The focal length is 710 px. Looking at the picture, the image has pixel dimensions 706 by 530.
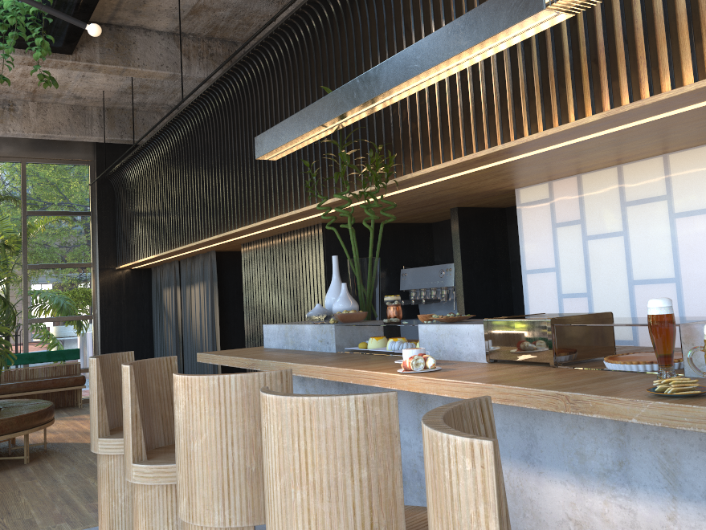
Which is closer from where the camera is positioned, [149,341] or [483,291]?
[483,291]

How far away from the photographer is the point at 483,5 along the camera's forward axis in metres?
2.73

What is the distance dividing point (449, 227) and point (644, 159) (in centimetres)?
291

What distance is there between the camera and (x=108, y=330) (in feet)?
37.5

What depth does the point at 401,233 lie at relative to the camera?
22.5 feet

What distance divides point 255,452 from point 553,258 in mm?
2902

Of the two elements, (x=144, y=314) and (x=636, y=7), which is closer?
(x=636, y=7)

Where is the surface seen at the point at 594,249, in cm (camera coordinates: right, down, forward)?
(150, -10, 435)

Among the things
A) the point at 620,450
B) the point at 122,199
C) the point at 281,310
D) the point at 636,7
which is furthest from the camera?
the point at 122,199

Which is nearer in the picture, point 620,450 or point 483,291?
point 620,450

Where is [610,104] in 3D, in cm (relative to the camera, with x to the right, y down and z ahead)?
(109, -68, 293)

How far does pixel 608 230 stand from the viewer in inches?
167

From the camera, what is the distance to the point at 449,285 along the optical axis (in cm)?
598

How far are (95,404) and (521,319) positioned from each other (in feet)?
7.60

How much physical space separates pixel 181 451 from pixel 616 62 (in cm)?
231

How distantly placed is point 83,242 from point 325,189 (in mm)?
7427

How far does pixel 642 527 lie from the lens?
2.18 m

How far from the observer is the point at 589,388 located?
1.93 meters

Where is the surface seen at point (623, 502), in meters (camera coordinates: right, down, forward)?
(0.85, 0.75, 2.24)

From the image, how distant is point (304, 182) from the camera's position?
219 inches

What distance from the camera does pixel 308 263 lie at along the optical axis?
6714 mm

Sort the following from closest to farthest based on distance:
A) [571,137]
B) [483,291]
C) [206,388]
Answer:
1. [206,388]
2. [571,137]
3. [483,291]

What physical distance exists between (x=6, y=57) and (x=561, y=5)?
5.86 metres
